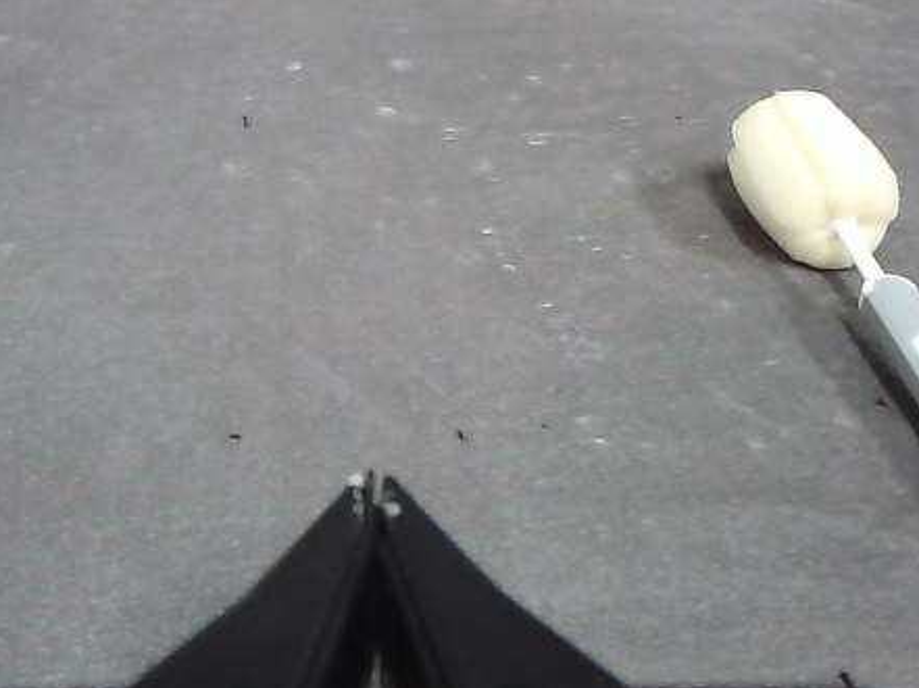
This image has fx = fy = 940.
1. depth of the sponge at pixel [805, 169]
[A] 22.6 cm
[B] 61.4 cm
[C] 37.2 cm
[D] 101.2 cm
C
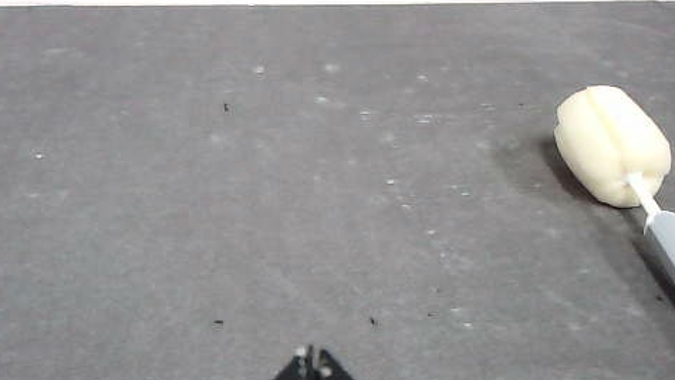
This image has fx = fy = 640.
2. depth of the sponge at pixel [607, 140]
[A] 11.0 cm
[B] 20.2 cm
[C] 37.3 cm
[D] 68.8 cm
C
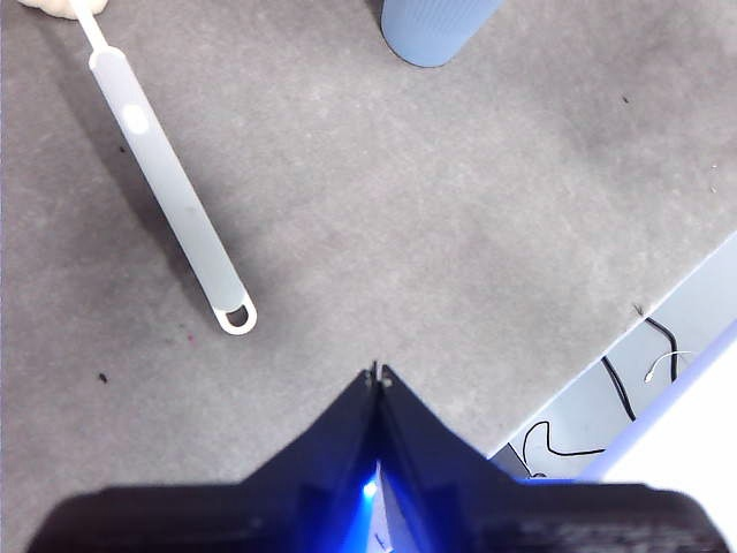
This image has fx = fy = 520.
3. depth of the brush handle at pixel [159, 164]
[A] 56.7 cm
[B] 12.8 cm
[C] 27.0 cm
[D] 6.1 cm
C
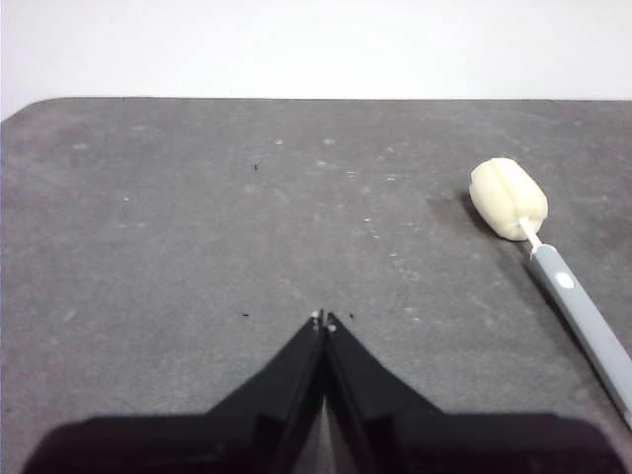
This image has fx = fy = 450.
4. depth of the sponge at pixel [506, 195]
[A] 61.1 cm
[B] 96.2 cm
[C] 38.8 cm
C
